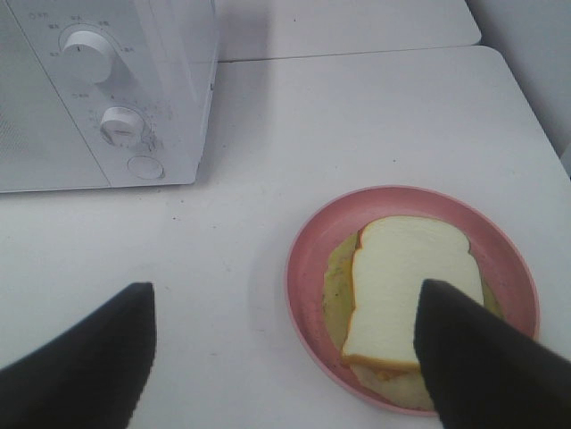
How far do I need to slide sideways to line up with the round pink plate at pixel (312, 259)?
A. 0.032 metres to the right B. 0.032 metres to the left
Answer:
A.
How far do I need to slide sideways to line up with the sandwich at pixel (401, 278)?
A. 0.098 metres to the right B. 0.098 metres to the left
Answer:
A.
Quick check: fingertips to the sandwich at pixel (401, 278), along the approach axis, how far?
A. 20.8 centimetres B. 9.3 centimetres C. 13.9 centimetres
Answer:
A.
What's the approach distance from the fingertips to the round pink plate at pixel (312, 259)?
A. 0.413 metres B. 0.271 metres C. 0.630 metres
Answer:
B.
